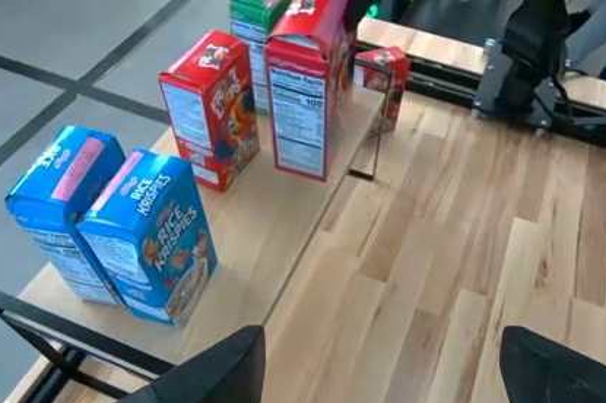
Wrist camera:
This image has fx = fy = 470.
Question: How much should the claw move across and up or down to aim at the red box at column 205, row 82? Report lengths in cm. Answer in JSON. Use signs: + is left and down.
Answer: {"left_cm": 12.1, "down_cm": -6.5}

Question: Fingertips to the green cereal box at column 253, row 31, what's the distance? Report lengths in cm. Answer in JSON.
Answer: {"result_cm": 42.3}

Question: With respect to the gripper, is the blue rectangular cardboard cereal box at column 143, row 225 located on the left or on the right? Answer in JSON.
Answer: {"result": "left"}

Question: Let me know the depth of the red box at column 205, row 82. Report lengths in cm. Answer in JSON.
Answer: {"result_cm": 36.7}

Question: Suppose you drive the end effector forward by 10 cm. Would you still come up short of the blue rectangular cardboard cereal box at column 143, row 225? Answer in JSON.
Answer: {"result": true}

